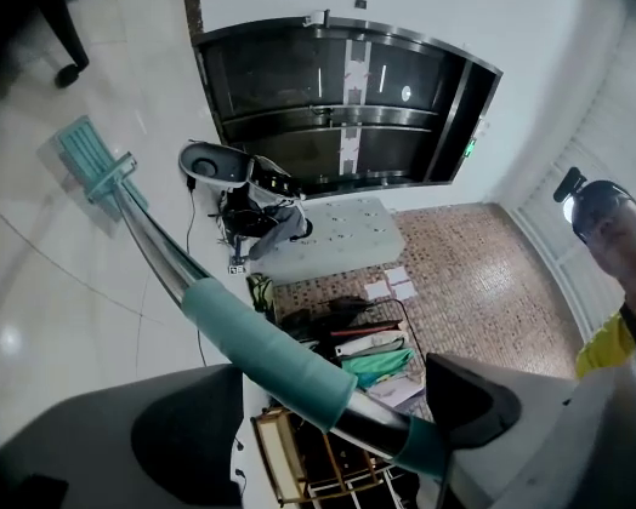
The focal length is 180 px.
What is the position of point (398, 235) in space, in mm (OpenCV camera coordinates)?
(1053, -261, 2261)

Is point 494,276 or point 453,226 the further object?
point 453,226

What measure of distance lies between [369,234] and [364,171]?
40.99 inches

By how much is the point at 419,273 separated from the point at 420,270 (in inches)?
2.00

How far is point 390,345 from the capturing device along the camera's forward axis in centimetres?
144.6

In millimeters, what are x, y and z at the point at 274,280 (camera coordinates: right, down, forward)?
(-532, 316, 2227)

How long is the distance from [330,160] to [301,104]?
81.5cm

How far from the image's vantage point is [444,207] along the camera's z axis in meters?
3.223

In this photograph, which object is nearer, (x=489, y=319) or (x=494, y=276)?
(x=489, y=319)

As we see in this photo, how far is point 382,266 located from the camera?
248.5 cm

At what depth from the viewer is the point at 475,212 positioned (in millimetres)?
3174

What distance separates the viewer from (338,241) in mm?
2221

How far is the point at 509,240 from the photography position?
8.907 ft

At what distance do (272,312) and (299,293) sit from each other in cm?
40.9

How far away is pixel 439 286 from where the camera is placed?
2253 millimetres

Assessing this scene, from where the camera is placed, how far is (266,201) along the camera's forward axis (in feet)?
4.312

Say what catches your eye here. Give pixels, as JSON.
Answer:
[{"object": "handle", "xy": [266, 349]}]
